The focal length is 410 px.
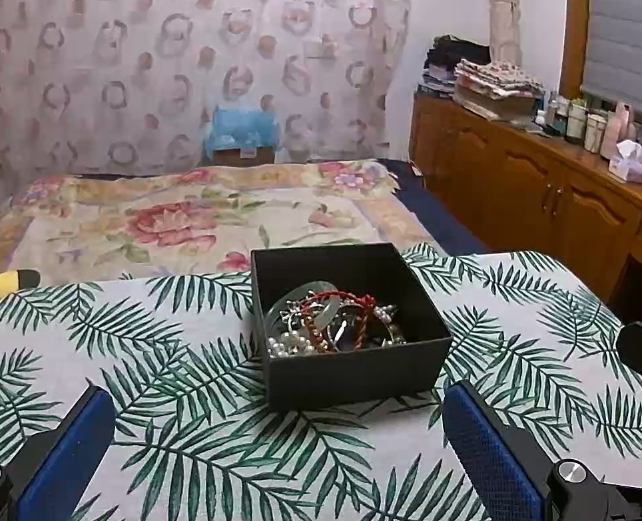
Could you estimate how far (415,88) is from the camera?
7.204 feet

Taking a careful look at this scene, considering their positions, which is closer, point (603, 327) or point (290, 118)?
point (603, 327)

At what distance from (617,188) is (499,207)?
63.2 centimetres

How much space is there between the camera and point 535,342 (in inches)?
13.87

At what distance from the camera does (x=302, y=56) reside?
6.353 ft

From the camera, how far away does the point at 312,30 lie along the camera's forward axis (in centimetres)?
187.3

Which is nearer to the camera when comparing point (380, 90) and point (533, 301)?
point (533, 301)

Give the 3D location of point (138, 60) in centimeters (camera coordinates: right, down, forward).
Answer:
(-87.4, -99.7, 170.2)

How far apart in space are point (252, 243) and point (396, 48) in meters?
1.60

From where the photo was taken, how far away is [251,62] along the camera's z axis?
189.9 centimetres

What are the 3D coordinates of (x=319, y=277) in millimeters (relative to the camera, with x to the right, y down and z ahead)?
(-1, 15, 362)

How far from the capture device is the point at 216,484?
8.63 inches

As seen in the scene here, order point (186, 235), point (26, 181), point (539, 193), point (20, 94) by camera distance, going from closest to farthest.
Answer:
point (186, 235) < point (539, 193) < point (20, 94) < point (26, 181)

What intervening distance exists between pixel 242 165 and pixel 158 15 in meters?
0.88

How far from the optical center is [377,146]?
7.389 ft

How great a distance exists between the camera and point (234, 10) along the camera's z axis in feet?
5.67

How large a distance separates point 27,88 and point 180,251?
1.53 m

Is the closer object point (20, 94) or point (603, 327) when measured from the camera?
point (603, 327)

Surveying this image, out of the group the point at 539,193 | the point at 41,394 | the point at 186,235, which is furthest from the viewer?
the point at 539,193

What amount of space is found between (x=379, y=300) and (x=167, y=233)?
2.715 feet

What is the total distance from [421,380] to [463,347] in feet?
0.25

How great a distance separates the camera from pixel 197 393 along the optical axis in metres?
0.28

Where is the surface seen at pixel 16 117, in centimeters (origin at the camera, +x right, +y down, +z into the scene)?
(-155.3, -77.0, 160.3)
